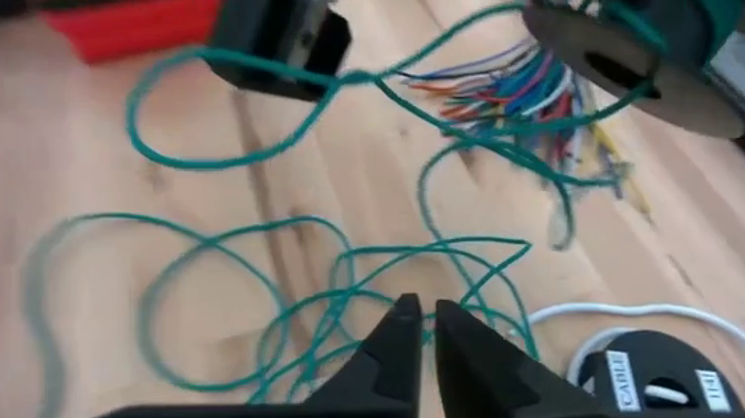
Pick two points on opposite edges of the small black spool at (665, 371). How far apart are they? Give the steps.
True size ≈ 6.0 cm
Edge pixels: (579, 371), (720, 371)
Size in the image = 720 − 579 = 141 px
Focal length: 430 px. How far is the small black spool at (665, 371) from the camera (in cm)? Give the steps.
Distance = focal length × true size / size in the image = 430 × 6.0 / 141 = 18.3 cm
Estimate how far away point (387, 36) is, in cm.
33.7
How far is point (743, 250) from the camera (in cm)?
27.4
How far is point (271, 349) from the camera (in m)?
0.198
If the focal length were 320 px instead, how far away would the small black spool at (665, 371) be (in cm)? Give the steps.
Distance = focal length × true size / size in the image = 320 × 6.0 / 141 = 13.6 cm
